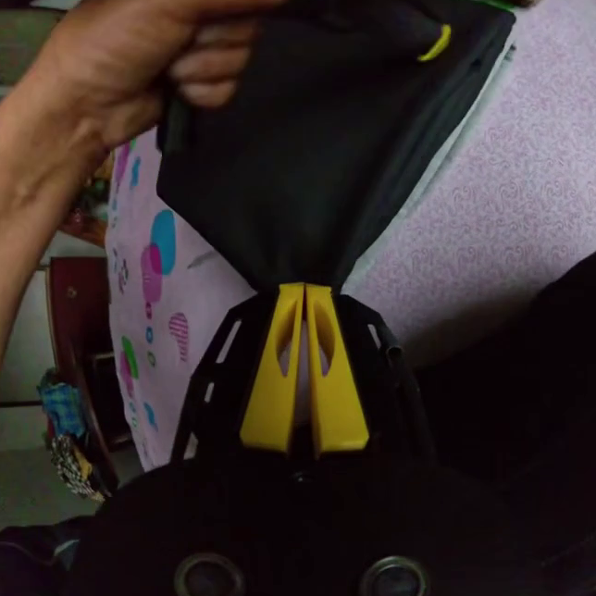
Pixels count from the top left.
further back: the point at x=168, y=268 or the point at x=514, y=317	The point at x=168, y=268
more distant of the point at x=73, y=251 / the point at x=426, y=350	The point at x=73, y=251
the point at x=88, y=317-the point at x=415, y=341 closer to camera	The point at x=415, y=341
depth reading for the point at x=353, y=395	6.9 cm
